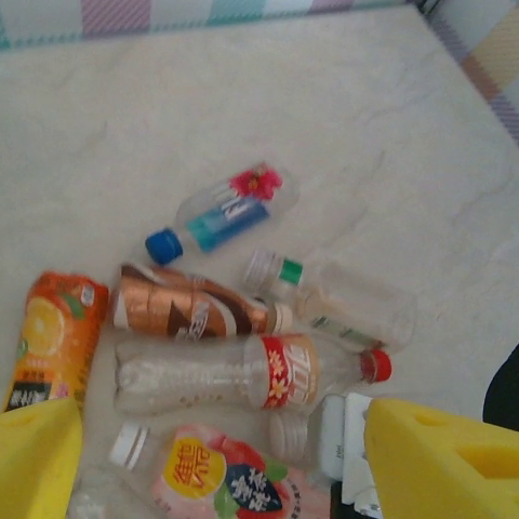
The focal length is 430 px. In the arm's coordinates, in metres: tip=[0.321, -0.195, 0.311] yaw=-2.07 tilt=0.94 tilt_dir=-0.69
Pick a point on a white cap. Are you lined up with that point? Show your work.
White cap: pixel (133, 435)
Going straight down, the gripper lands at: (136, 457)
Offset right in the picture ≈ -0.004 m
Offset up in the picture ≈ 0.015 m
Picture right, in the arm's axes = (cos(yaw), sin(yaw)) = (cos(-2.07), sin(-2.07)) = (-0.479, -0.878)
Picture up, in the arm's axes = (-sin(yaw), cos(yaw)) = (0.878, -0.479)
Move = offset right * picture right + offset up * picture up = -0.004 * (-0.479, -0.878) + 0.015 * (0.878, -0.479) = (0.015, -0.004) m
New position = tip + move = (0.321, -0.195) + (0.015, -0.004) = (0.336, -0.199) m
Distance to move = sqrt(0.015^2 + (-0.004)^2) = 0.016 m
Lined up (within 0.02 m)? 0.016 < 0.02, so yes
